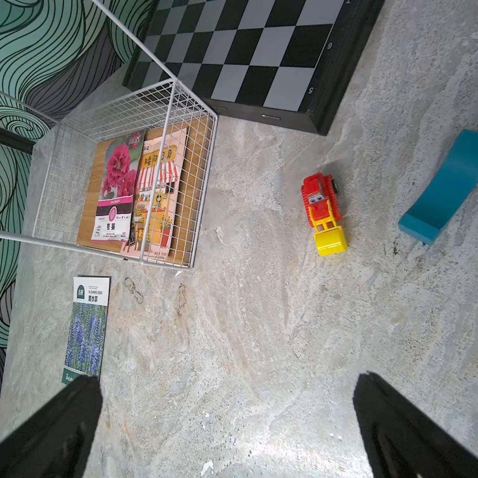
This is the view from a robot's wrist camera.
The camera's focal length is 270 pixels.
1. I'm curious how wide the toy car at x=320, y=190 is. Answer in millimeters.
Approximately 28 mm.
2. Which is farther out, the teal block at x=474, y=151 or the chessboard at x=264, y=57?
The farther one is the chessboard.
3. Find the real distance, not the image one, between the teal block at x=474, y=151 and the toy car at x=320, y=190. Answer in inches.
They're about 4 in apart.
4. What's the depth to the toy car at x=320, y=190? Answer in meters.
0.24 m from the camera.
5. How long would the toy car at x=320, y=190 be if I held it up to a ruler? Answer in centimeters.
That's around 7 cm.
